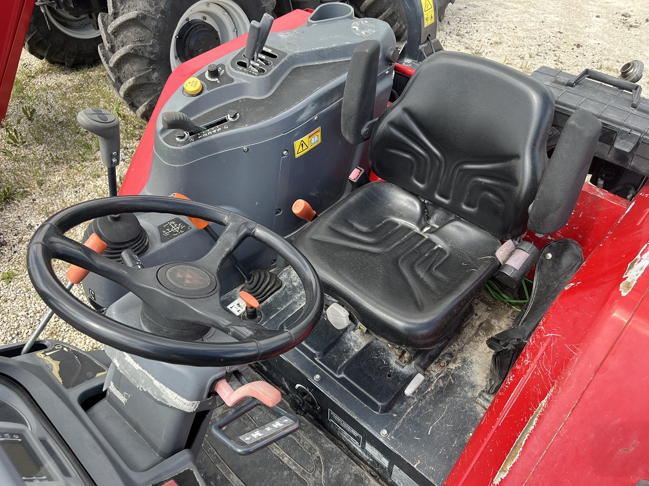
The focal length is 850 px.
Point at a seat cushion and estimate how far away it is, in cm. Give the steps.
Location: (398, 261)
Endpoints: (307, 227), (476, 293)
Size in the image = sqrt((476 - 307)^2 + (293 - 227)^2) = 181 px
Real size: about 46.9 cm
Depth = focal length * real size / size in the image = 850 * 46.9 / 181 = 220.2 cm
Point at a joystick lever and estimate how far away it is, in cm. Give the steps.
Location: (105, 139)
Endpoints: (94, 108), (116, 194)
Size in the image = sqrt((116 - 94)^2 + (194 - 108)^2) = 89 px
Real size: about 20.0 cm
Depth = focal length * real size / size in the image = 850 * 20.0 / 89 = 191.0 cm
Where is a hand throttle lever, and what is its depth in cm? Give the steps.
Location: (180, 123)
Endpoints: (161, 116), (205, 129)
Size in the image = sqrt((205 - 161)^2 + (129 - 116)^2) = 46 px
Real size: about 11.4 cm
Depth = focal length * real size / size in the image = 850 * 11.4 / 46 = 210.7 cm
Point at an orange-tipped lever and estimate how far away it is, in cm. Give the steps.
Location: (248, 391)
Endpoints: (215, 389), (281, 395)
Size in the image = sqrt((281 - 215)^2 + (395 - 389)^2) = 66 px
Real size: about 13.5 cm
Depth = focal length * real size / size in the image = 850 * 13.5 / 66 = 173.9 cm
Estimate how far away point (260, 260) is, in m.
2.50
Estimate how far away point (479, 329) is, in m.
2.41
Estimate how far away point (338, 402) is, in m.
2.15
